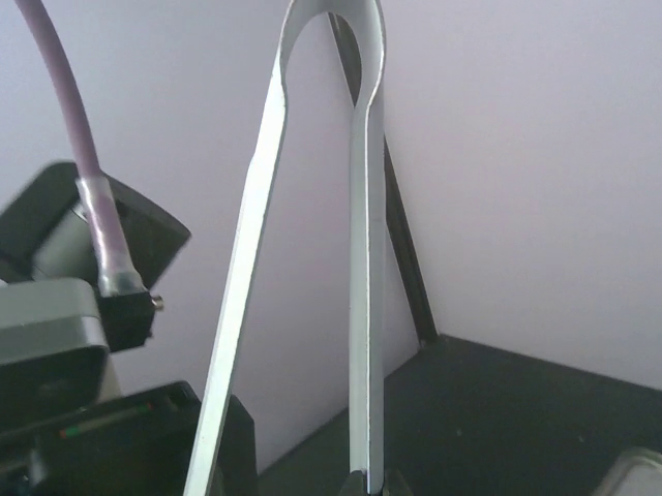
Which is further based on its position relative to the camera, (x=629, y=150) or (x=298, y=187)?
(x=298, y=187)

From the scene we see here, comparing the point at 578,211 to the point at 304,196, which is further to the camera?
the point at 304,196

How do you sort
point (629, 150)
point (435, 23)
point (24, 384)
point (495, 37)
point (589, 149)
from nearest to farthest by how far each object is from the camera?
1. point (24, 384)
2. point (629, 150)
3. point (589, 149)
4. point (495, 37)
5. point (435, 23)

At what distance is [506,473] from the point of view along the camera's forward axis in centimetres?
51.4

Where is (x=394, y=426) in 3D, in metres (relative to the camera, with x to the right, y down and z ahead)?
(0.096, 0.266, 0.660)

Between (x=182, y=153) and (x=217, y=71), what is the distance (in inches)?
5.18

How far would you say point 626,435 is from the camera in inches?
19.88

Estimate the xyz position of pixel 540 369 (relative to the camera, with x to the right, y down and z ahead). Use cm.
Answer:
(32.7, 19.0, 67.1)

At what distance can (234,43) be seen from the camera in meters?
0.672

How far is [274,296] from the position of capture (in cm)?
73.5

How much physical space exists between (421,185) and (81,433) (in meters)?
0.696

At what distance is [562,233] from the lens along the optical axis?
591 millimetres

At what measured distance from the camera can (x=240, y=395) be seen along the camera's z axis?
2.330ft

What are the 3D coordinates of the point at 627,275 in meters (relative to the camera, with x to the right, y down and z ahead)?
(0.380, 0.035, 0.542)

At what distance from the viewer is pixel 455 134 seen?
2.195 feet

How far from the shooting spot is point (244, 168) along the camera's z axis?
695 mm

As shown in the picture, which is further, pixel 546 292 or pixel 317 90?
pixel 317 90

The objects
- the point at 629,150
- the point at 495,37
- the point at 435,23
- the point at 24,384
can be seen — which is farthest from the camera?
the point at 435,23

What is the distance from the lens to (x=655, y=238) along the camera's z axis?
49.7 cm

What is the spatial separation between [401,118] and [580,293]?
39.2cm

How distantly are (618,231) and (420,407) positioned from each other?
37.8 cm

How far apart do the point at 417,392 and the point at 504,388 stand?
0.455ft

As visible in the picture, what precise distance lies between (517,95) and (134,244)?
526mm
